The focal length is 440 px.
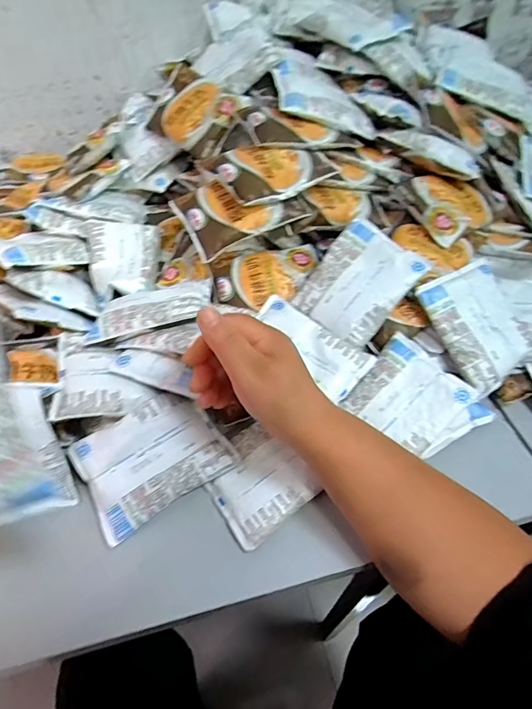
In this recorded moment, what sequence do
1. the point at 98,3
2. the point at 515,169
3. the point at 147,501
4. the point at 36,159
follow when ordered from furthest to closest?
the point at 36,159 > the point at 98,3 > the point at 515,169 > the point at 147,501

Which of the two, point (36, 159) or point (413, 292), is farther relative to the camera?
point (36, 159)

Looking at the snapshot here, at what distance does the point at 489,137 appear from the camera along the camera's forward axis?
54.3cm

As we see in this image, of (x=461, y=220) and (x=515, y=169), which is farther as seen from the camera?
(x=515, y=169)

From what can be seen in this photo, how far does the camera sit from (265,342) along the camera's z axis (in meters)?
0.33

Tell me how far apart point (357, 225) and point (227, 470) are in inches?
11.53

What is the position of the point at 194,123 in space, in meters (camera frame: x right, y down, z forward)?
(-0.089, -0.285, 0.539)

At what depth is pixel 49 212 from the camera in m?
0.54

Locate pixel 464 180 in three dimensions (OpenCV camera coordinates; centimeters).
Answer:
(22.8, -20.1, 50.2)

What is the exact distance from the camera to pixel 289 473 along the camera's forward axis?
1.282 feet

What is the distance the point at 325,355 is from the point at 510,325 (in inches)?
7.78

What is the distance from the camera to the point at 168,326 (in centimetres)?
42.3

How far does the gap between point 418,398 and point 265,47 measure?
19.05 inches

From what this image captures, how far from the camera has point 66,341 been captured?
435 mm

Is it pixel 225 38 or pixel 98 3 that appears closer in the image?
pixel 225 38

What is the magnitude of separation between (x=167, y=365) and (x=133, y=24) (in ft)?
2.05

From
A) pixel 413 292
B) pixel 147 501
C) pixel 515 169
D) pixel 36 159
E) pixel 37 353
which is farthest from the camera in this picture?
pixel 36 159

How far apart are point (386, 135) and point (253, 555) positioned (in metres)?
0.47

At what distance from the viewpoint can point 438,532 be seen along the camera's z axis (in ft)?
1.02

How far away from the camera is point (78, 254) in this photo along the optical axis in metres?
0.53

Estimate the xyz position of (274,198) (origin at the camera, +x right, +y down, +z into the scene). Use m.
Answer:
(0.009, -0.167, 0.468)

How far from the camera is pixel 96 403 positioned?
39.2cm

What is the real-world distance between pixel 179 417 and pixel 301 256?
238 millimetres
